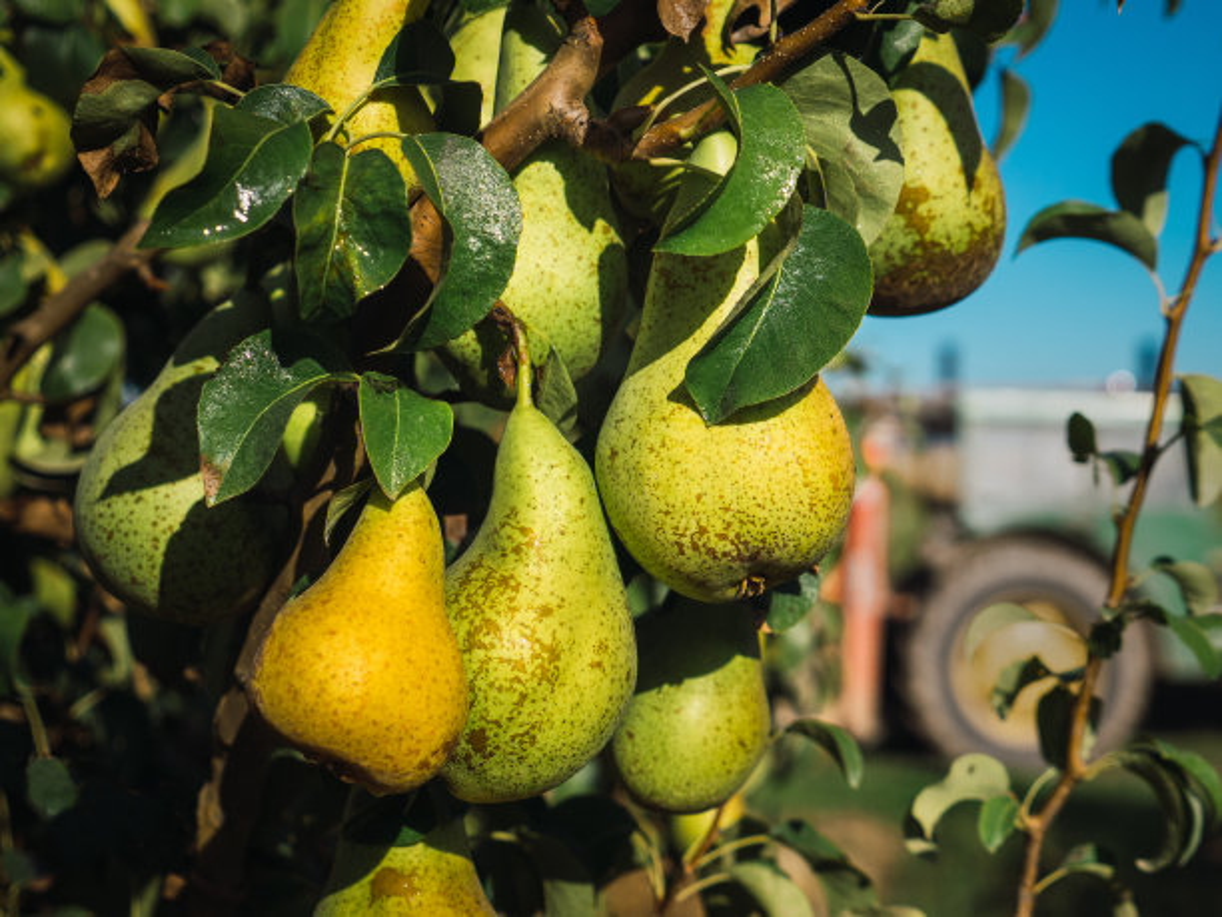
depth of the green pear at pixel x=719, y=468
[inches] The camera is 17.4 inches from the green pear at pixel x=719, y=468.
Where along the depth axis is the green leaf at pixel x=787, y=320, counting from the camera (inches)? Roughly 17.1 inches.
Give me the range from the camera to the pear stem at pixel x=522, y=364. [inches] The depth is 18.5 inches.
Give the depth of the ripe pear on branch at pixel x=538, y=618 relative to the camera. [inches] Roughly 17.4 inches from the viewpoint.
Which one's nearer, the surface at x=178, y=544 or the surface at x=314, y=246? Looks like the surface at x=314, y=246.
Need depth of the surface at x=364, y=258 from the camera. [inches] Roughly 16.7 inches.
From the viewpoint of this shot, is the surface at x=316, y=258 under 11 inches away? Nope.
